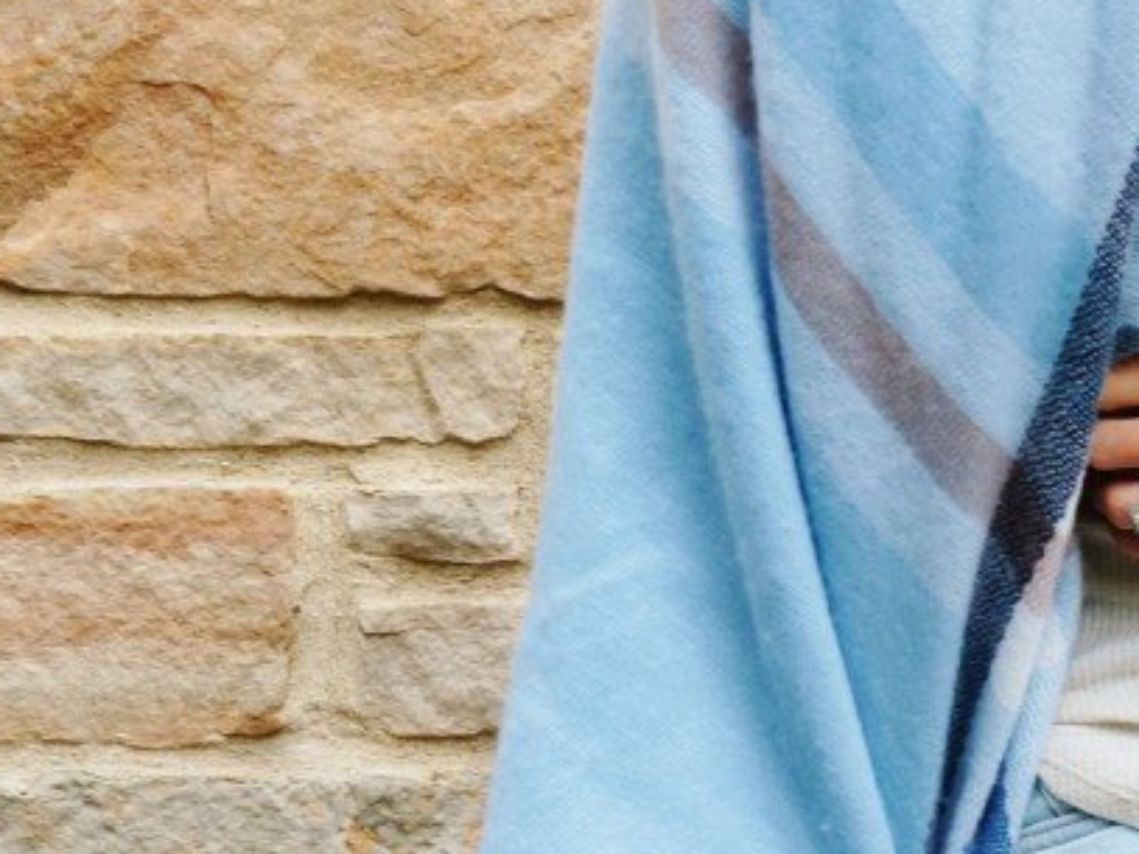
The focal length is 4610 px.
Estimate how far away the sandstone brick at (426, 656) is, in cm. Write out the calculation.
Edges: (353, 647), (514, 647)
Physical size ≈ 7.1 cm
Size in pixels = 514 − 353 = 161 px
Distance from the camera = focal length × physical size ÷ size in pixels = 4610 × 7.1 ÷ 161 = 203.3 cm
